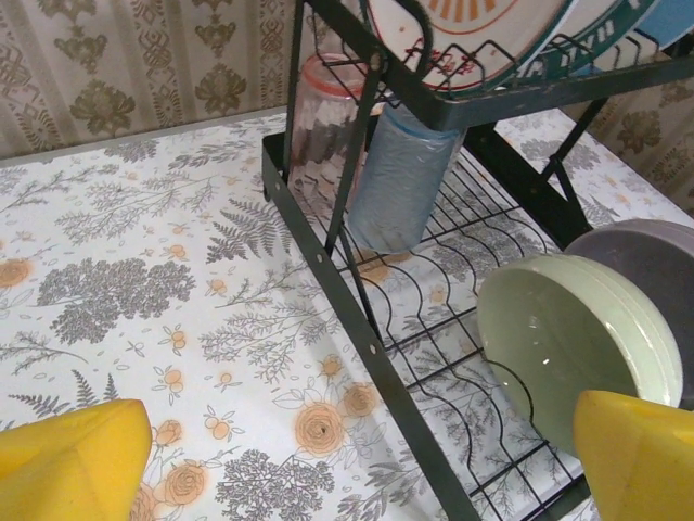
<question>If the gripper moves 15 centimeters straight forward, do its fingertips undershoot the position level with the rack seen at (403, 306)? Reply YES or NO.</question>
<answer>YES</answer>
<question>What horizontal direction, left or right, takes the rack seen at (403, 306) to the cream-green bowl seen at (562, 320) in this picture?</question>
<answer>right</answer>
